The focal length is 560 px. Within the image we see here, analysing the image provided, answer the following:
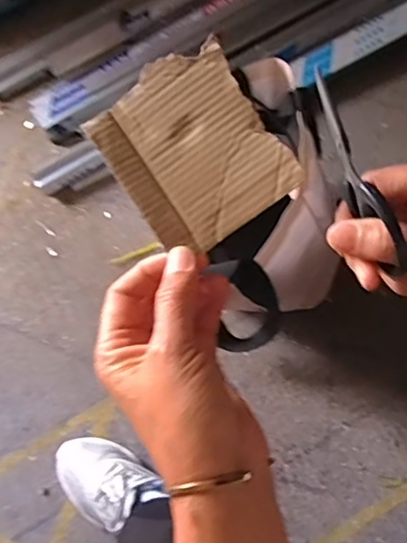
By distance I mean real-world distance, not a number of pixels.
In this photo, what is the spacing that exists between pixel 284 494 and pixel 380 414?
0.183 meters

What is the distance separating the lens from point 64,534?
2.670 ft

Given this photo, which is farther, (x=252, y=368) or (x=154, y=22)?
(x=154, y=22)

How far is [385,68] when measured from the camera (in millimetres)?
1060

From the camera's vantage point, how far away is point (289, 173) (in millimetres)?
305

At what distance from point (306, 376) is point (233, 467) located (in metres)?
0.613

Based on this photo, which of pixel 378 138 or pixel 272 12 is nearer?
pixel 378 138

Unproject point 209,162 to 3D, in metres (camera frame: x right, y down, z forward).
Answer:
(0.004, -0.061, 0.316)

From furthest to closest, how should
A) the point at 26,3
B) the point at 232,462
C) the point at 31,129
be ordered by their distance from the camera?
the point at 26,3 → the point at 31,129 → the point at 232,462

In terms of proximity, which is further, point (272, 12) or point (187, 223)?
point (272, 12)

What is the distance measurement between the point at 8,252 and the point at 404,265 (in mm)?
845

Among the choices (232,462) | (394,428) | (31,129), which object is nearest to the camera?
(232,462)

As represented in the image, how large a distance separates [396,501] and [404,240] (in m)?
0.610

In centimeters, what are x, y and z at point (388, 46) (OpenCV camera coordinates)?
(35.6, -43.2, 105.6)

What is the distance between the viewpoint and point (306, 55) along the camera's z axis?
1021 millimetres

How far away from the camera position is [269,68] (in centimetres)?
76.8

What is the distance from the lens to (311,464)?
799 mm

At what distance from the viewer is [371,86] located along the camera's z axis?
105.2 cm

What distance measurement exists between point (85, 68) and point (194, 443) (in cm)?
103.7

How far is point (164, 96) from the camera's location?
0.319 metres

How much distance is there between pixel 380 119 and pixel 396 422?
550mm

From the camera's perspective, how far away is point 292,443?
81.3 centimetres

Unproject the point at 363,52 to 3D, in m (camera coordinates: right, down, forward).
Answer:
(0.306, -0.418, 1.052)
